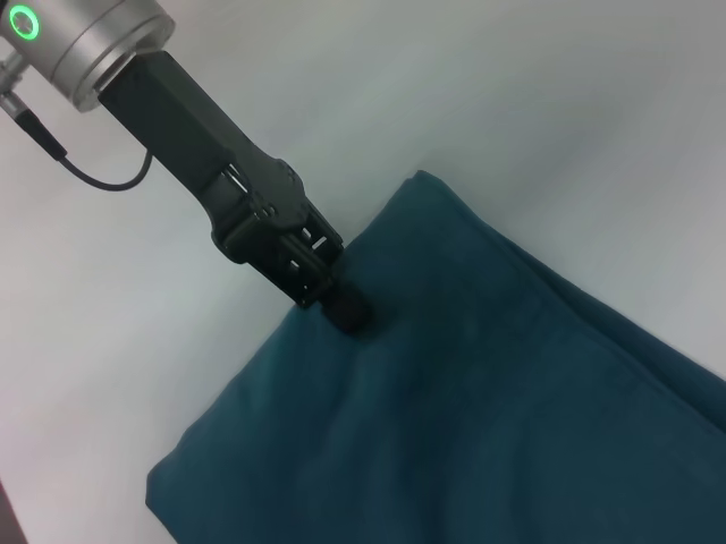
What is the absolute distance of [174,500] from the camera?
1.105 feet

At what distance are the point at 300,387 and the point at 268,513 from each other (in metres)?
0.061

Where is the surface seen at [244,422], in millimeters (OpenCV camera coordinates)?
(-63, 74, 345)

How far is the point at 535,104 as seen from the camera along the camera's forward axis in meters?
0.399

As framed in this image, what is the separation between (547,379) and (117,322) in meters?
0.254

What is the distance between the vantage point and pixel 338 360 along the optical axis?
0.341 meters

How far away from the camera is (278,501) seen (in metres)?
0.319

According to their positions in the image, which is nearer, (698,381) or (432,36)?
(698,381)

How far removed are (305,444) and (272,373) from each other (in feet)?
0.146

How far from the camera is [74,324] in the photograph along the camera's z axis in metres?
0.423

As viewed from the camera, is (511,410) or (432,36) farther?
(432,36)

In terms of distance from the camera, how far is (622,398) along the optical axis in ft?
0.978

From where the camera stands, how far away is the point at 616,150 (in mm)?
372

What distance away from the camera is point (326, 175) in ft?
1.372

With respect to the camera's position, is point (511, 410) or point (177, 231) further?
point (177, 231)

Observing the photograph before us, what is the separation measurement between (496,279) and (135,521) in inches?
8.64

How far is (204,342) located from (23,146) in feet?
0.790

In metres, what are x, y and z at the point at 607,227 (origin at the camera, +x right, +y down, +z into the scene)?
(0.121, -0.024, 0.353)

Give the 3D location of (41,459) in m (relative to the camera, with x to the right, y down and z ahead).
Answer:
(-0.183, 0.104, 0.386)

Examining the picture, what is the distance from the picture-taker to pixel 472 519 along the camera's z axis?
0.941 feet

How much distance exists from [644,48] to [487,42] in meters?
0.092
